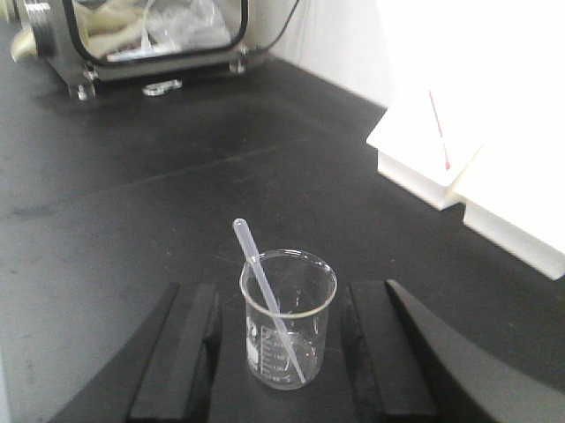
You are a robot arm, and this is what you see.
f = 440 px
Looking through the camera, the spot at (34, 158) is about 70.7 cm away.
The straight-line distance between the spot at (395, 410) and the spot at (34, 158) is 76.4 cm.
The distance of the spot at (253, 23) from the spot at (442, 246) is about 74.9 cm.
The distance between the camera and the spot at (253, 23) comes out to 106.1 cm.
